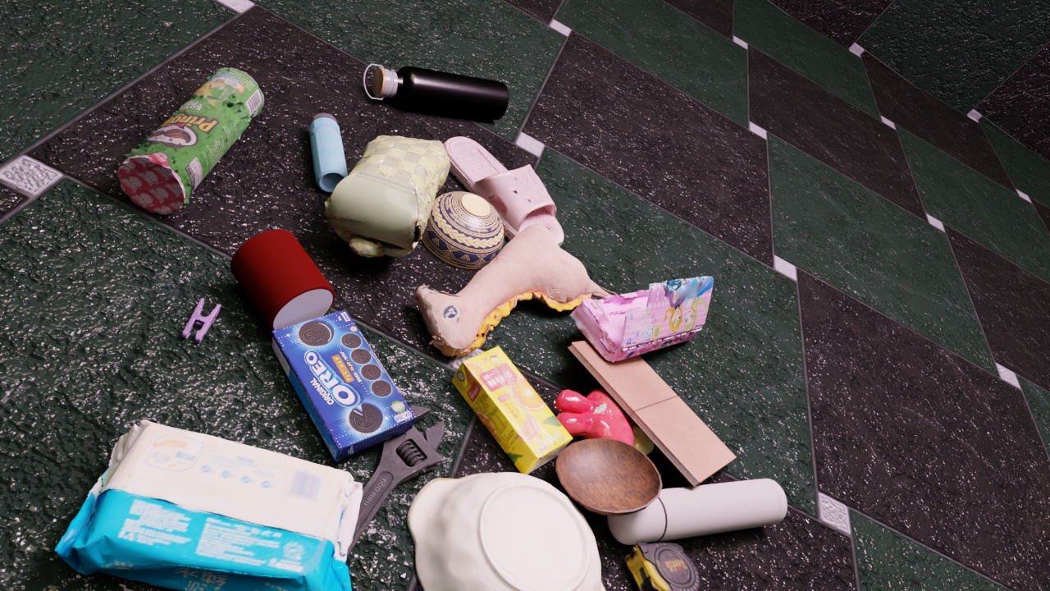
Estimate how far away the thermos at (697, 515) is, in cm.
81.9
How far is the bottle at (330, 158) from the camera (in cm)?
97.0
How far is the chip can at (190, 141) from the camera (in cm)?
86.3
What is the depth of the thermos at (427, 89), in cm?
115.6
